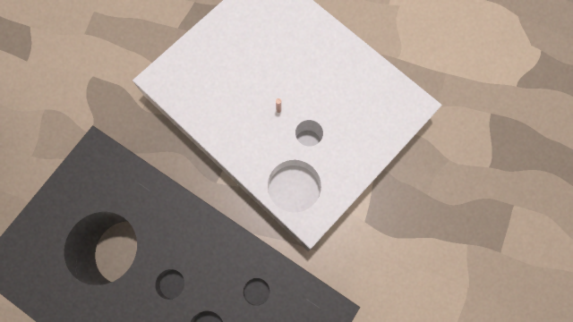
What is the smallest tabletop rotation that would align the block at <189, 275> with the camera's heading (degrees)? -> 57°
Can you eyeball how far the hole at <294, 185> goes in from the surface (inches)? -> 0.6 inches
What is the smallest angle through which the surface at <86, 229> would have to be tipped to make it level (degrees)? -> 90°
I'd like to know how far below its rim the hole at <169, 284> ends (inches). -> 0.4 inches
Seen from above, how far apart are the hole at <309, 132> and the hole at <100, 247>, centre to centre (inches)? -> 6.3 inches
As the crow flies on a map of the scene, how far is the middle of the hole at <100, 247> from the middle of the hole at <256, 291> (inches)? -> 4.1 inches
